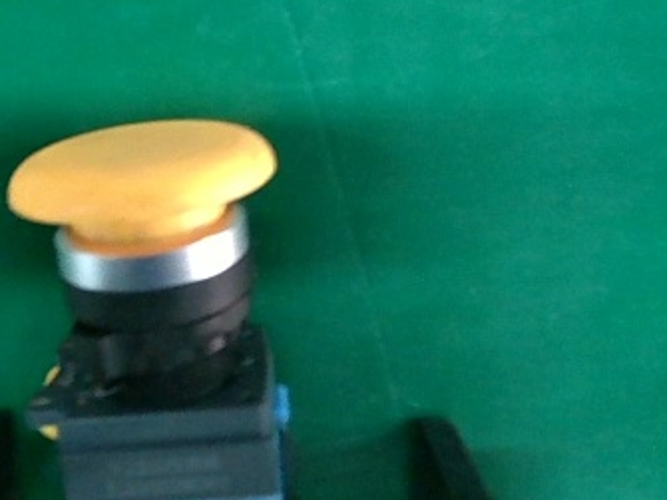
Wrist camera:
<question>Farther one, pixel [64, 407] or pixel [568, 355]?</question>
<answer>pixel [568, 355]</answer>
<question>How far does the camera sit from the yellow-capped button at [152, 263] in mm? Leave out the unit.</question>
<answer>110</answer>
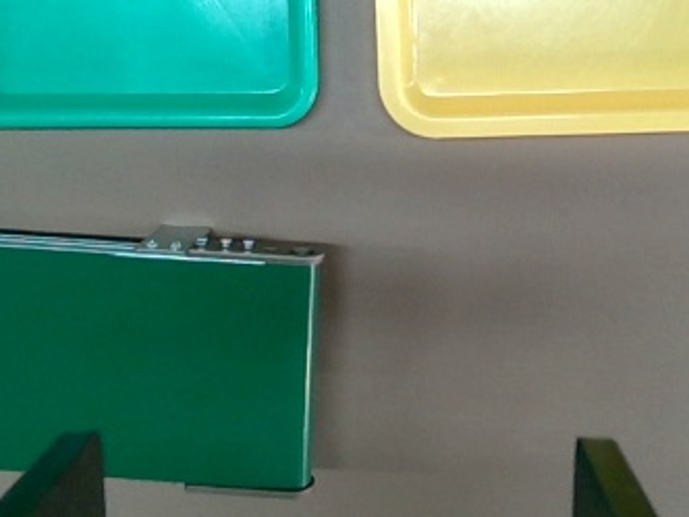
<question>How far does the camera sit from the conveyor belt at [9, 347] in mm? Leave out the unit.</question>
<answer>527</answer>
